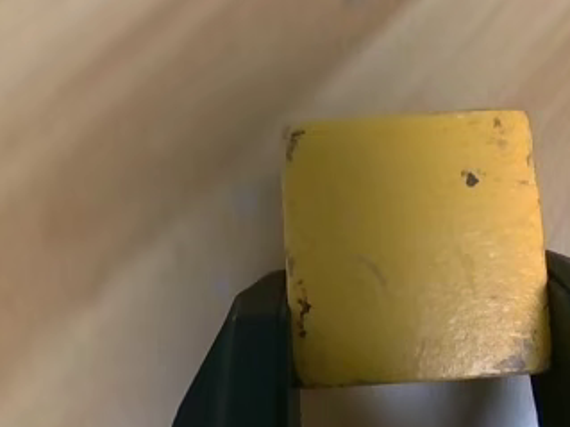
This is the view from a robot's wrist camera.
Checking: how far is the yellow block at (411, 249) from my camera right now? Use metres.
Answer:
0.108 metres
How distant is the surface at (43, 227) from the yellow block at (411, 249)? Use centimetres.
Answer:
8.8 centimetres
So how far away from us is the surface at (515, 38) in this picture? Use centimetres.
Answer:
16.0 centimetres
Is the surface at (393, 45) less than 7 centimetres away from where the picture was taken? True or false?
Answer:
false
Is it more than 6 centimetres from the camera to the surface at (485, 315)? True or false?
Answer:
true
